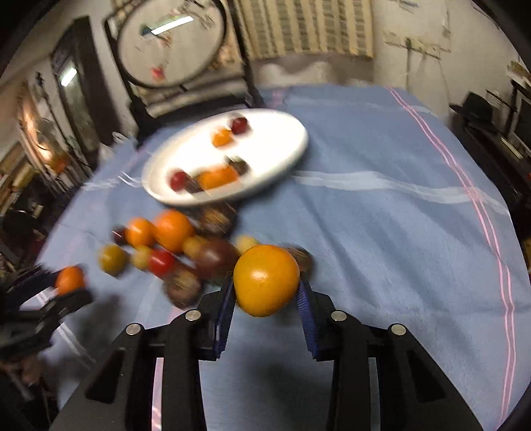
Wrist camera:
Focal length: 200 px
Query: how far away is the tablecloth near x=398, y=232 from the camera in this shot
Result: About 6.8 inches.
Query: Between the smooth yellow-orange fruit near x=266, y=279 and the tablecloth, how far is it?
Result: About 6.0 inches.
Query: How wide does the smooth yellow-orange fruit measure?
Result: About 1.4 inches.
